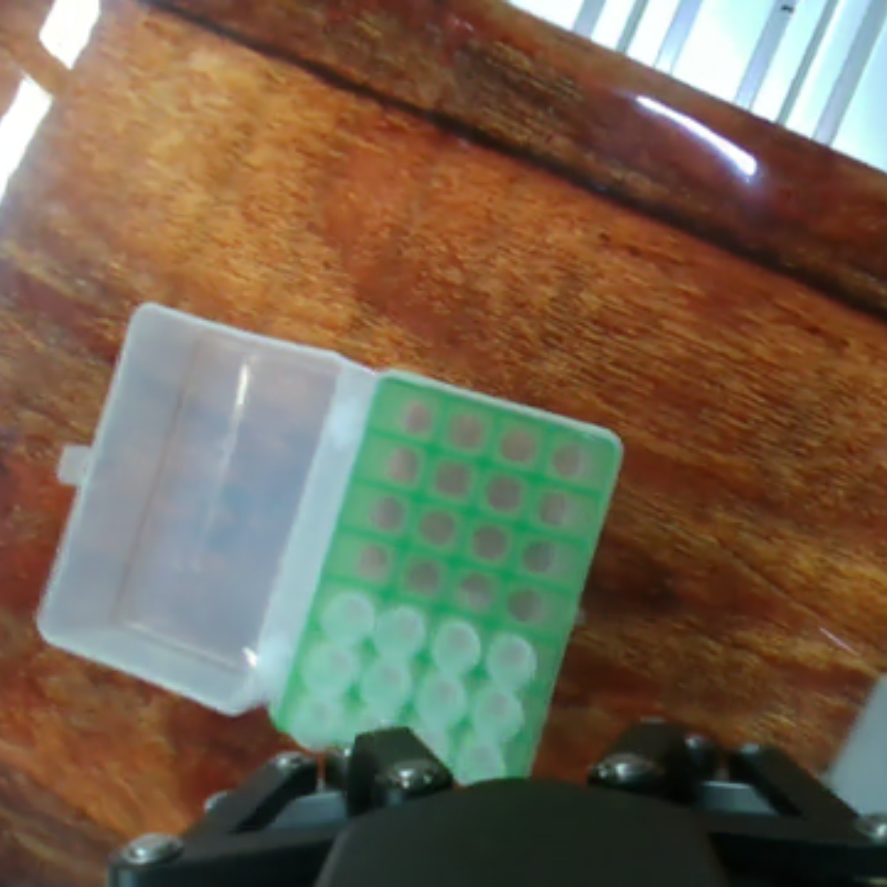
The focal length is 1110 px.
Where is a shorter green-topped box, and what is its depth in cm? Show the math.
Position in the image: (338, 521)
Endpoints: (272, 713), (368, 369)
Apparent size = √((368 − 272)² + (713 − 369)²) = 357 px
True size ≈ 11.8 cm
Distance from the camera = focal length × true size / apparent size = 1110 × 11.8 / 357 = 36.7 cm
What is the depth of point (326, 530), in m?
0.37
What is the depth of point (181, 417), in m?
0.43
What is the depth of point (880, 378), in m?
0.51
